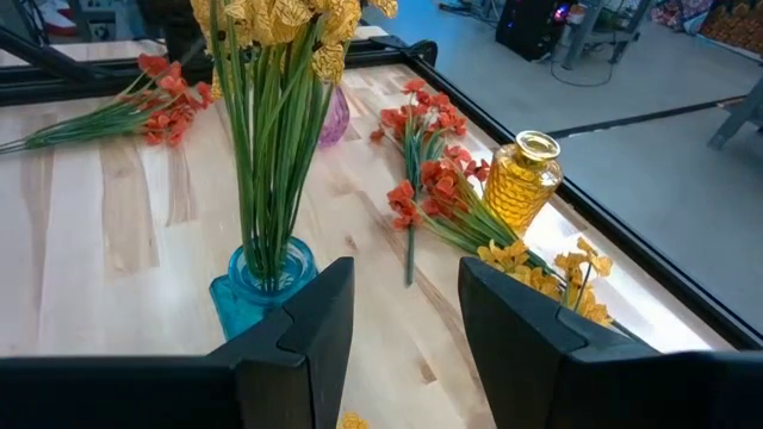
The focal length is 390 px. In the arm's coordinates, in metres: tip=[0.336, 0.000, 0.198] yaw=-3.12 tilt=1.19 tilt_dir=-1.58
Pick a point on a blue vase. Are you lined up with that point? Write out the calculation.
Blue vase: pixel (265, 286)
Going straight down, the gripper lands: below the image
Offset right in the image ≈ -0.065 m
Offset up in the image ≈ 0.058 m
Image right, in the arm's axes = (cos(yaw), sin(yaw)) = (cos(-3.12), sin(-3.12)) = (-1.000, -0.022)
Image up, in the arm's axes = (-sin(yaw), cos(yaw)) = (0.022, -1.000)
Move = offset right × image right + offset up × image up = -0.065 × (-1.000, -0.022) + 0.058 × (0.022, -1.000) = (0.066, -0.057) m
Target = tip + move = (0.336, 0.000) + (0.066, -0.057) = (0.402, -0.057) m
Length of the move = √(0.066² + (-0.057)²) = 0.087 m
Lined up (within 0.02 m)? 0.087 ≥ 0.02, so no
